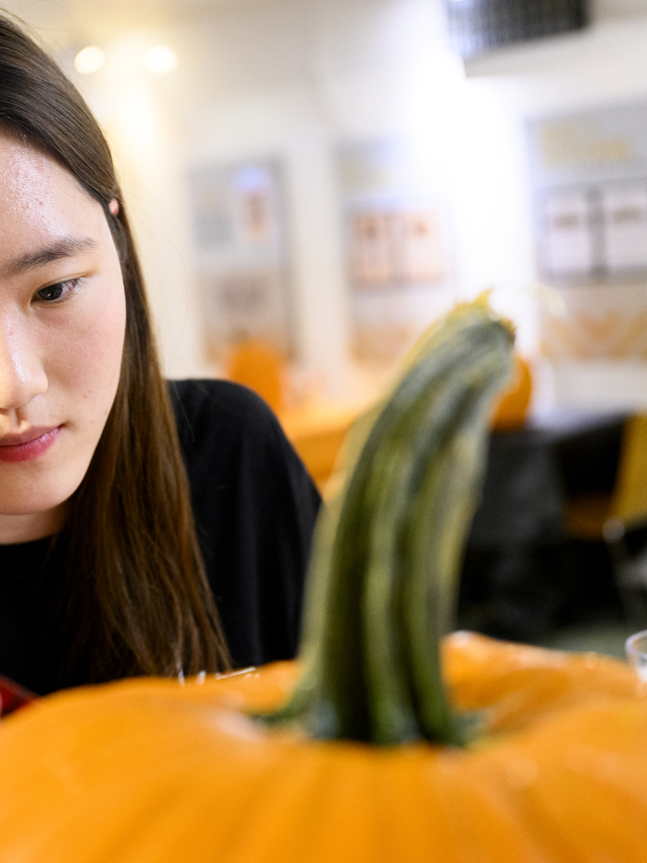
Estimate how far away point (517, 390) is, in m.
4.49
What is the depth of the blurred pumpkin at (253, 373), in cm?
486.7
